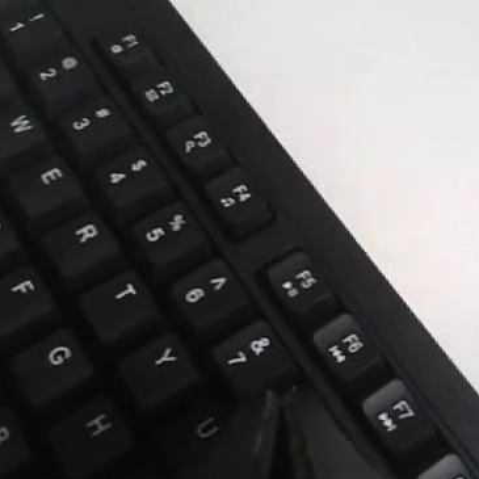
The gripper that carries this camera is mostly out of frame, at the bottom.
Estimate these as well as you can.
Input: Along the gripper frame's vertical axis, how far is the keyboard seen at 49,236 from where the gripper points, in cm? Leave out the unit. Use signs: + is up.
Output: 3.1
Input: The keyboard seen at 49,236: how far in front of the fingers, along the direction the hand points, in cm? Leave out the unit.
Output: 5.0
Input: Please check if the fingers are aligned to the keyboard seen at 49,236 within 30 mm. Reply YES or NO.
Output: NO
